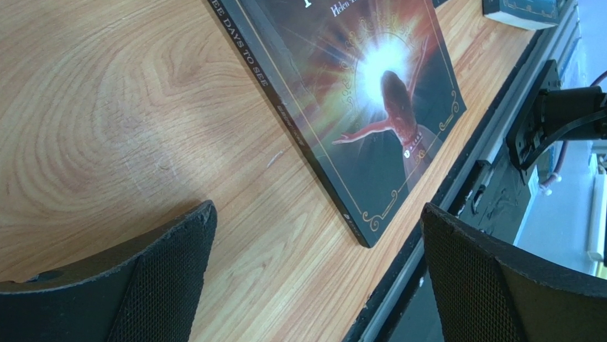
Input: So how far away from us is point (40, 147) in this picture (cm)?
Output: Around 11.6 cm.
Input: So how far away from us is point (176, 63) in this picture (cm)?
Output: Around 14.4 cm.
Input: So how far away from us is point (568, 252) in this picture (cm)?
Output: Around 59.1 cm.
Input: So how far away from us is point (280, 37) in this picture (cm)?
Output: Around 16.4 cm.
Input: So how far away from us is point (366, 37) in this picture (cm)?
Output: Around 20.3 cm.
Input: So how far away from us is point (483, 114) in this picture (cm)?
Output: Around 34.3 cm.
